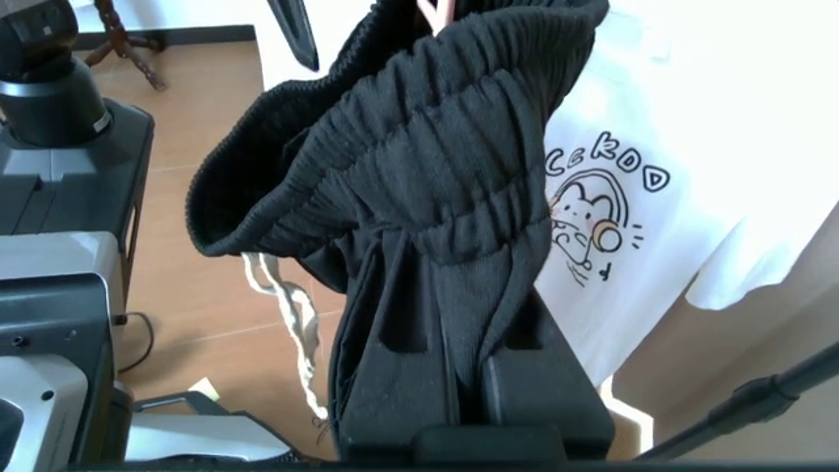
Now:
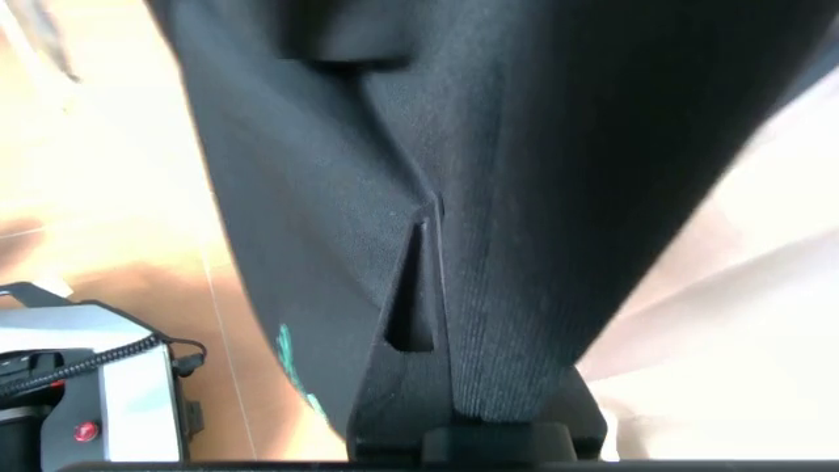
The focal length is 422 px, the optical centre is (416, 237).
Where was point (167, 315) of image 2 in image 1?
[293, 425]
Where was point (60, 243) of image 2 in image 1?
[216, 352]
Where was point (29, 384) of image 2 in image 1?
out of view
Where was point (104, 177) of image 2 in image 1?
[252, 295]
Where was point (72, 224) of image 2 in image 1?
[226, 336]
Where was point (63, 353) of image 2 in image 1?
[218, 459]
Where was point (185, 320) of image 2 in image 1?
[308, 432]
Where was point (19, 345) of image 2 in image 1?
[190, 449]
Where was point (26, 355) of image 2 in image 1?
[193, 459]
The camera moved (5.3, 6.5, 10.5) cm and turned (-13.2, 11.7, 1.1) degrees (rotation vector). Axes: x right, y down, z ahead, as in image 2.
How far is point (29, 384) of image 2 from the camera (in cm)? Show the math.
In image 1: out of view, so can't triangulate
Depth ≈ 68.3 cm
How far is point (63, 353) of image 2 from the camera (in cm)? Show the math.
In image 1: (218, 459)
Lens distortion: too large to triangulate
Depth ≈ 72.6 cm
